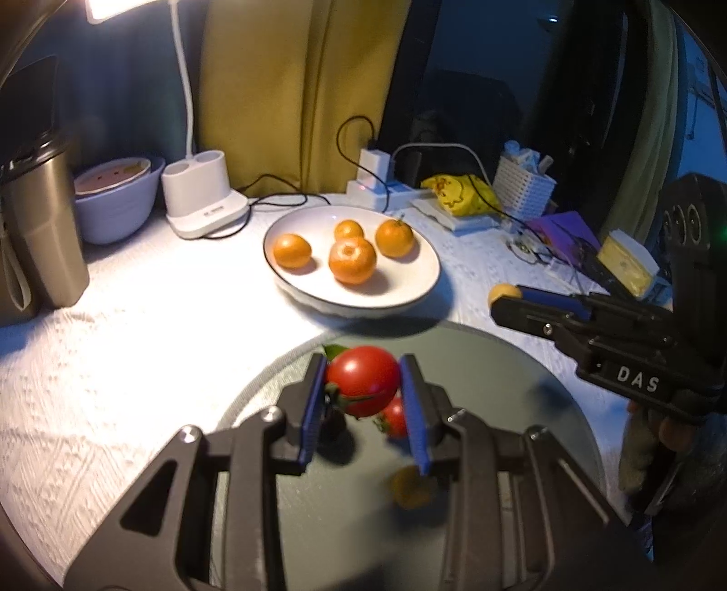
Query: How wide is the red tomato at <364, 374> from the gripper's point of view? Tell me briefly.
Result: The red tomato at <364, 374> is approximately 2.7 cm in width.
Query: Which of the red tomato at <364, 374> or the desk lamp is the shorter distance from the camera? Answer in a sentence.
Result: Between the red tomato at <364, 374> and the desk lamp, the lens is nearest to the red tomato.
